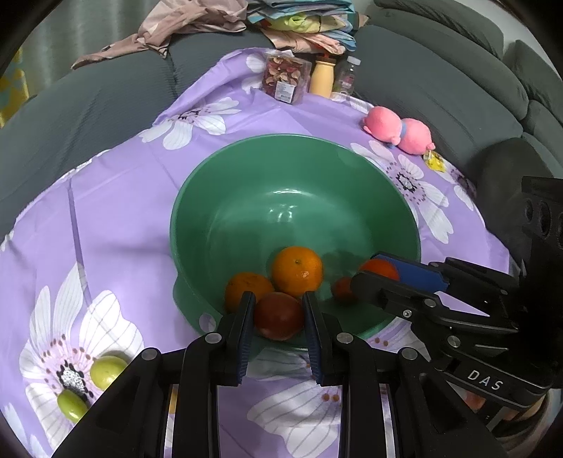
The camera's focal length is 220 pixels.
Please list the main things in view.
Bowl, round fruits, black grippers, floral tablecloth, pink plush toy, clear container, small bottles, folded cloths, grey sofa.
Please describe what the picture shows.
Black robotic grippers are positioned over a table with a purple floral cloth, where one holds a dark red round item above a large container with orange and reddish round items in it, with a grey sofa behind.
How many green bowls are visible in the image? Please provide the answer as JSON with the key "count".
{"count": 1}
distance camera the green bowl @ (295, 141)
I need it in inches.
Close to 8.5 inches.
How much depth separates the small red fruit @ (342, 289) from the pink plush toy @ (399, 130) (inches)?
The pink plush toy @ (399, 130) is 7.9 inches farther back.
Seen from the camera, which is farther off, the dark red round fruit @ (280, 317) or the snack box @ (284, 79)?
Looks like the snack box.
